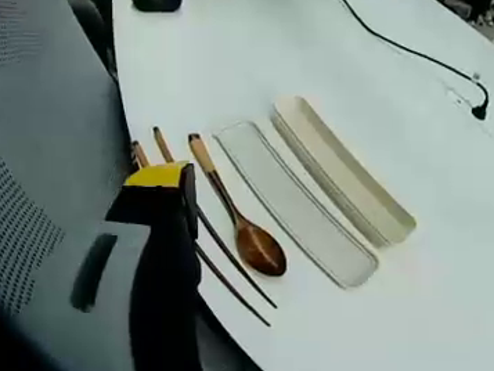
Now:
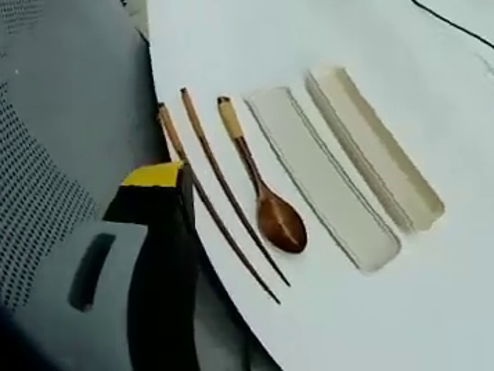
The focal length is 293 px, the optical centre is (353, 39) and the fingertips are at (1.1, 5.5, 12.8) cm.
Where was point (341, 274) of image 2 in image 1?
[323, 292]
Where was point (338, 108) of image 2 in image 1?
[303, 138]
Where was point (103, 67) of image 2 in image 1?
[76, 109]
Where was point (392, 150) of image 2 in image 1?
[359, 174]
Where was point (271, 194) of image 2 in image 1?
[248, 223]
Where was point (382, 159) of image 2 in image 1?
[350, 183]
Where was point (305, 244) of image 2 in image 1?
[285, 267]
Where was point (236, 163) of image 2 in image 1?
[211, 195]
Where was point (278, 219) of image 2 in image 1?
[257, 245]
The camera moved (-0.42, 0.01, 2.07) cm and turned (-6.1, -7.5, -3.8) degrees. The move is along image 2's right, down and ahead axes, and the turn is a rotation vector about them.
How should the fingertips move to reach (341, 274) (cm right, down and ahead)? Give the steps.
Same point in image 1: (323, 292)
Lens distortion: too large to triangulate
Estimated depth ≈ 20.8 cm
Right of the camera ≈ -1.1 cm
Down from the camera ≈ 22.0 cm
Offset = (right, down, depth) - fingertips = (-1.1, 22.0, 20.8) - (1.1, 5.5, 12.8) = (-2.2, 16.5, 8.0) cm
Is that point where the fingertips would close? no
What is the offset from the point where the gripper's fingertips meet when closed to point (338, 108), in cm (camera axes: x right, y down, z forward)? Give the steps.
Same point in image 1: (303, 138)
Lens distortion: small
With the camera's turn undone = (303, 138) rotated by (6.1, 7.5, 3.8) degrees = (338, 101)
Disparity in y = 101 - 108 = -7 px, too small to triangulate
Estimated depth ≈ 35.9 cm
Right of the camera ≈ -1.9 cm
Down from the camera ≈ 8.7 cm
Offset = (right, down, depth) - fingertips = (-1.9, 8.7, 35.9) - (1.1, 5.5, 12.8) = (-3.0, 3.2, 23.1) cm
Is that point where the fingertips would close? no
